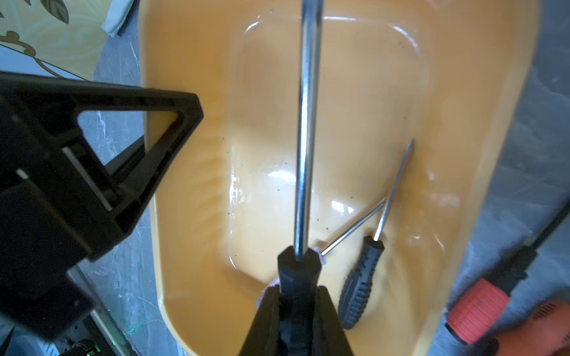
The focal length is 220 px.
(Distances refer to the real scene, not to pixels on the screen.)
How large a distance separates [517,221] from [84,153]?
9.66 inches

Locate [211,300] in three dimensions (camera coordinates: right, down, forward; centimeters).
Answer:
(-5.9, 9.2, 17.7)

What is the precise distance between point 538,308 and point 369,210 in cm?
11.5

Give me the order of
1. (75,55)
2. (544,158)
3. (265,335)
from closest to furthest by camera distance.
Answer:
(265,335), (544,158), (75,55)

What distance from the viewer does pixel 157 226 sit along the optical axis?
0.136 m

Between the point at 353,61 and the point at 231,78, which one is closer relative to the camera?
the point at 353,61

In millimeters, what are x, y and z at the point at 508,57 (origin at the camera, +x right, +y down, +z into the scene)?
(78, -40, 74)

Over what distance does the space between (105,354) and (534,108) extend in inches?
19.68

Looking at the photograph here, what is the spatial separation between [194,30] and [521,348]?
0.262 m

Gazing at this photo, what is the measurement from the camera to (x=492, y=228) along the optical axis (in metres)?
0.147

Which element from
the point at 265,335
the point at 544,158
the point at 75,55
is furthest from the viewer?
the point at 75,55

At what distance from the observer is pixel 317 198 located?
0.171 meters

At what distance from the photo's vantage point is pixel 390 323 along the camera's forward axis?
0.145 metres

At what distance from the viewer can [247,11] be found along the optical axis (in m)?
0.150

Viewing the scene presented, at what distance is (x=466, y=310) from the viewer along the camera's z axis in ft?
0.455

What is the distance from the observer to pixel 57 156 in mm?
78

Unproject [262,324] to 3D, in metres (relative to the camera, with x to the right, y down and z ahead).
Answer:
(-0.007, 0.045, 0.072)

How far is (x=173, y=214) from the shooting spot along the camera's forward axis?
0.482 feet

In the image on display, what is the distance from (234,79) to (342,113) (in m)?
0.087

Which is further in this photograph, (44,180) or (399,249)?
(399,249)

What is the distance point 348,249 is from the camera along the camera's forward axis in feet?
0.560

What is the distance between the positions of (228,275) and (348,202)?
12.1cm

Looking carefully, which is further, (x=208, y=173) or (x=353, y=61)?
(x=208, y=173)
